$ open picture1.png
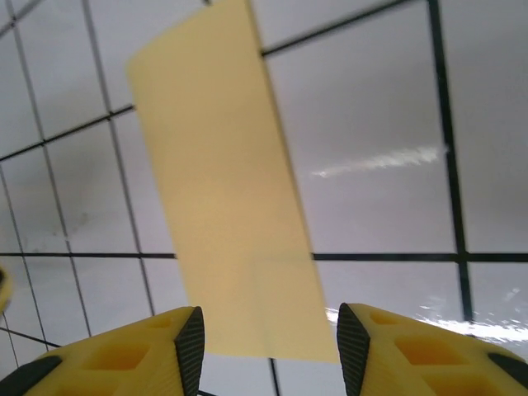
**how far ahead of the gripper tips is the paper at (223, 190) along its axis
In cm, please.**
9.8

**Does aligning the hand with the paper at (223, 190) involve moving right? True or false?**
False

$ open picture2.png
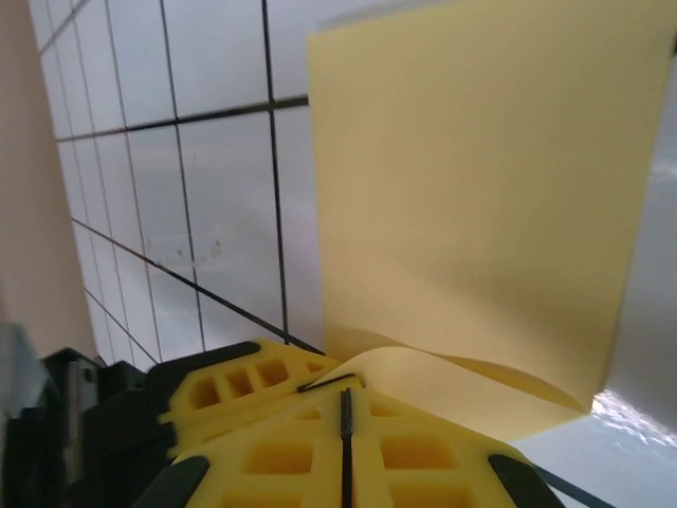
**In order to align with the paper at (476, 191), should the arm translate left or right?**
right

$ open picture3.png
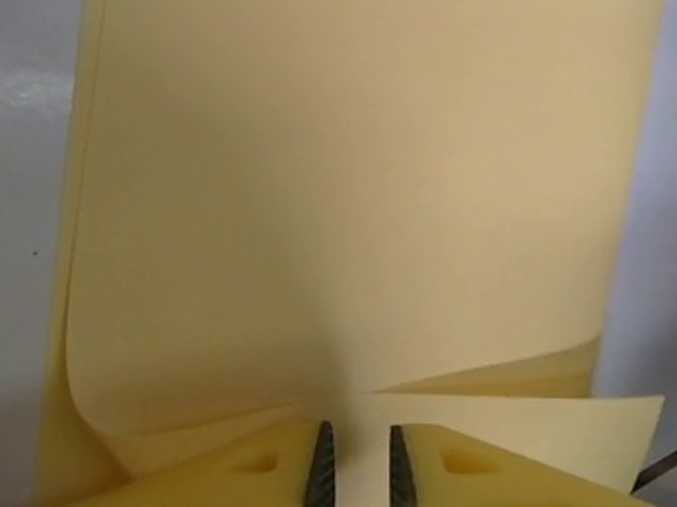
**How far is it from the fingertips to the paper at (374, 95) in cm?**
4.4

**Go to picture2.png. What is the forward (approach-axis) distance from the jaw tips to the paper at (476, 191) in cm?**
3.5

